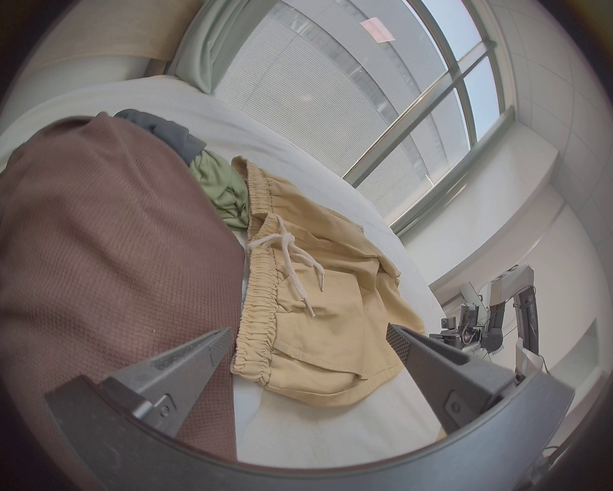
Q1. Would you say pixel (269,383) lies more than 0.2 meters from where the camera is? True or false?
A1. false

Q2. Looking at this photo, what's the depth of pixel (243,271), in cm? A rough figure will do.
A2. approximately 15 centimeters

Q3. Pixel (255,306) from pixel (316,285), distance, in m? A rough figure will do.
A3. approximately 0.08 meters

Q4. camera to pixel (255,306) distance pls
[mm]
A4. approximately 134 millimeters

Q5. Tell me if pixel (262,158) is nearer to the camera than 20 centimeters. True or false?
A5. false

